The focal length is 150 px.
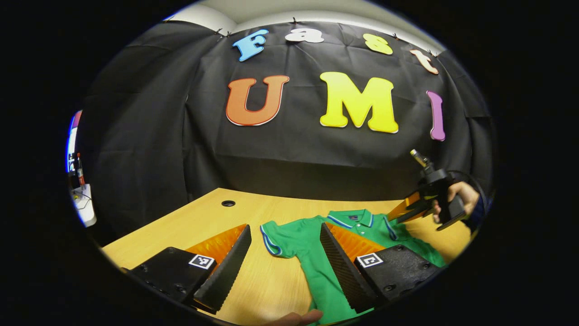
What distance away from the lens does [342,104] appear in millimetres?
497

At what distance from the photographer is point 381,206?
48.1 cm

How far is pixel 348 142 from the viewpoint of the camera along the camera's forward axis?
507 millimetres

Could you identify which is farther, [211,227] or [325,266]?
[211,227]

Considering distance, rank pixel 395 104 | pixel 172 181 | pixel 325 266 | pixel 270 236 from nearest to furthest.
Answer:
pixel 325 266 < pixel 270 236 < pixel 395 104 < pixel 172 181

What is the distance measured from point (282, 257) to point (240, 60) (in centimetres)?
95.6

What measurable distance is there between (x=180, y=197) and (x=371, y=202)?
0.915 metres

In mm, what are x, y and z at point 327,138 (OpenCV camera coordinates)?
(147, -118, 521)

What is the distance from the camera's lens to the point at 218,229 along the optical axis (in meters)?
0.307

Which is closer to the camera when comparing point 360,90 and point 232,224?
point 232,224

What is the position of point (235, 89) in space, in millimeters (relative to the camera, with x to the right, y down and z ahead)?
(-251, -416, 565)

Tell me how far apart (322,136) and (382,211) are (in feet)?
1.316

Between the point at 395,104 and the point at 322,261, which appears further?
the point at 395,104

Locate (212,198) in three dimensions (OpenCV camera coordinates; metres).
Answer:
(-0.288, 0.138, 0.484)

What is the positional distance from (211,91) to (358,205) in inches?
34.54

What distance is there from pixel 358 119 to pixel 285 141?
30.8cm

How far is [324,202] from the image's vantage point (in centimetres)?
54.2

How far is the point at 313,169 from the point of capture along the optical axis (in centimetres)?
54.1

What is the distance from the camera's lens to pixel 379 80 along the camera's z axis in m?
0.435

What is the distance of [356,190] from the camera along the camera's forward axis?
0.538m

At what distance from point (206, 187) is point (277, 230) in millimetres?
499

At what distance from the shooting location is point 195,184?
2.104ft

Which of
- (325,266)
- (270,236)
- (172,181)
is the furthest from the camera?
(172,181)
